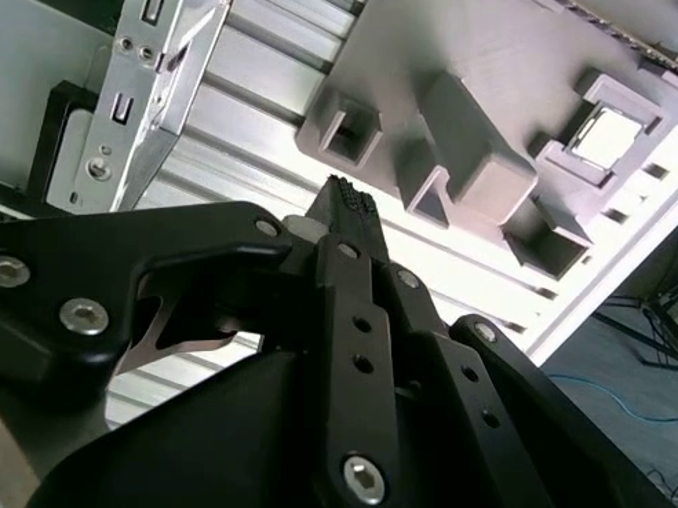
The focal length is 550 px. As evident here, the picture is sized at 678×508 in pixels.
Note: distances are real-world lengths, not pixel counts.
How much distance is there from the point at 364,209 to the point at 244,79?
0.744ft

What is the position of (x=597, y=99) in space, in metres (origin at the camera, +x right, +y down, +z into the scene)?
(0.160, -0.096, 0.347)

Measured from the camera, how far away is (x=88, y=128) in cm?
19.1

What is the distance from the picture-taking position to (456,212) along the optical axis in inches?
15.71

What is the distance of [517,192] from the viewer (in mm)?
236

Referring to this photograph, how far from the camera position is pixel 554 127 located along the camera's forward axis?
0.367 m

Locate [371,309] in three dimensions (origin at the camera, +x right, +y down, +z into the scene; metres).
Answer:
(0.006, 0.010, 0.101)

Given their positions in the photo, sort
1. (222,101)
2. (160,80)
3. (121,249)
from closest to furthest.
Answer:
(121,249) → (160,80) → (222,101)

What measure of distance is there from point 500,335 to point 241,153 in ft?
0.946

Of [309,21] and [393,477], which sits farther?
[309,21]

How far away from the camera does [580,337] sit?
62.93 inches

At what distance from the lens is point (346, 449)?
0.220 feet

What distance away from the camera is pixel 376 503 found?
0.207 ft

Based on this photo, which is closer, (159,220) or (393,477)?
(393,477)

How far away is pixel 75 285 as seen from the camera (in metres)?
0.076

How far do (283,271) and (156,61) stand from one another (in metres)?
0.105

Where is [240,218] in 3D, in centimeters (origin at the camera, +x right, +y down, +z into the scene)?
(-2.1, -0.8, 11.5)

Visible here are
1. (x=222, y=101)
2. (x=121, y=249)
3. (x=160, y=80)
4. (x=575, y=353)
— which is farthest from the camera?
(x=575, y=353)

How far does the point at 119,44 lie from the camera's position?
174mm

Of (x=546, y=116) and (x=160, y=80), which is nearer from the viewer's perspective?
(x=160, y=80)

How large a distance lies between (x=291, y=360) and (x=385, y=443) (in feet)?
0.077

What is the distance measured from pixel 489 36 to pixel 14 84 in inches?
10.39

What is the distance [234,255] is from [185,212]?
0.53 inches
